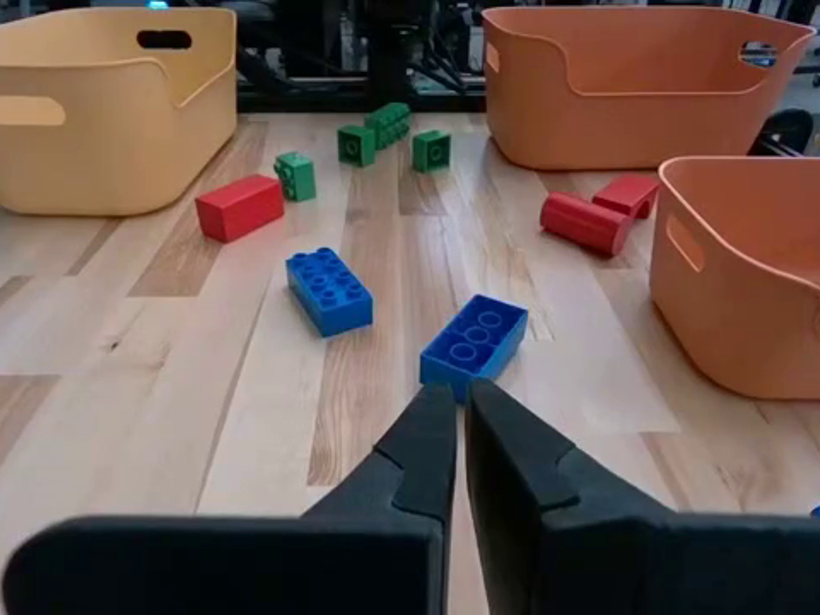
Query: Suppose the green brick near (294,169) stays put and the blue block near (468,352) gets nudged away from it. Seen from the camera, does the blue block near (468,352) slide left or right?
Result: right
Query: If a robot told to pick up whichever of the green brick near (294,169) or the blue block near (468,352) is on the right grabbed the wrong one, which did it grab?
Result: the green brick
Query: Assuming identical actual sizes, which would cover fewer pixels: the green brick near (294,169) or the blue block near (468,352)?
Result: the green brick
